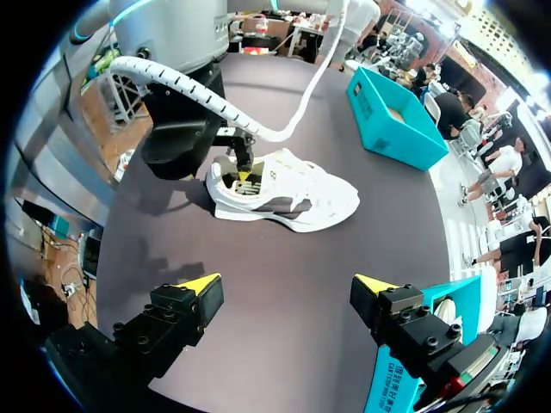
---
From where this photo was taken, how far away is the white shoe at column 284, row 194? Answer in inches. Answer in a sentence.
Measured from the camera, the white shoe at column 284, row 194 is 10.8 inches away.
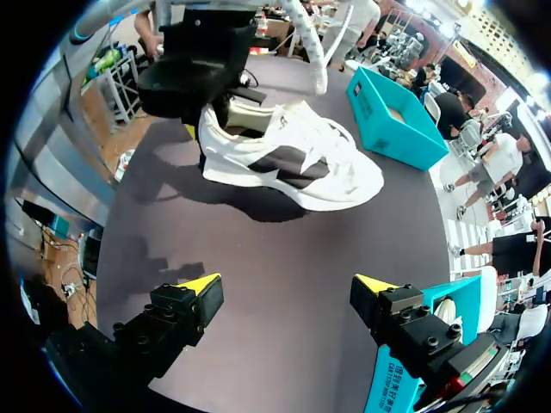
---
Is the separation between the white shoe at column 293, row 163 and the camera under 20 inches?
Yes
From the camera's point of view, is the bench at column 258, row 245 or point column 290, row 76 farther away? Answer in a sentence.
Measured from the camera, the farther of point column 290, row 76 and the bench at column 258, row 245 is point column 290, row 76.
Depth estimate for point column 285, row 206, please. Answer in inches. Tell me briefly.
Point column 285, row 206 sits 14.3 inches from the camera.
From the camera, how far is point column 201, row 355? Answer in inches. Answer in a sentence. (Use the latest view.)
Judging by eye, point column 201, row 355 is 8.7 inches from the camera.
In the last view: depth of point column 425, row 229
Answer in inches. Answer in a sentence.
Point column 425, row 229 appears at a camera distance of 16.8 inches.
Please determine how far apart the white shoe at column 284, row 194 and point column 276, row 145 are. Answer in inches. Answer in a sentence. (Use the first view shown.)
Measured in 3D, the distance from the white shoe at column 284, row 194 to point column 276, row 145 is 7.7 inches.
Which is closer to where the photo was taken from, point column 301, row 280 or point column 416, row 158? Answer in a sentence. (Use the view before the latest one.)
Comparing how far point column 301, row 280 and point column 416, row 158 are from the camera, the nearer is point column 301, row 280.
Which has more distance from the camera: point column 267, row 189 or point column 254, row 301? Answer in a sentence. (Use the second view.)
Between point column 267, row 189 and point column 254, row 301, the one that lies farther from the camera is point column 267, row 189.
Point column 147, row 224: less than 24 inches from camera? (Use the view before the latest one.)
Yes
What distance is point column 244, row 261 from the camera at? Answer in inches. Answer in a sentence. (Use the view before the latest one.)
In camera coordinates, point column 244, row 261 has a depth of 12.1 inches.
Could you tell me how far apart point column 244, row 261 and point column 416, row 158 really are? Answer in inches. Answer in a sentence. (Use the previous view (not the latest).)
The real-world distance between point column 244, row 261 and point column 416, row 158 is approximately 23.3 inches.
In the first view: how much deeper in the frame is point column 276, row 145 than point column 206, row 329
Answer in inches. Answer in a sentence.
From the viewpoint, point column 276, row 145 is farther than point column 206, row 329 by approximately 6.8 inches.
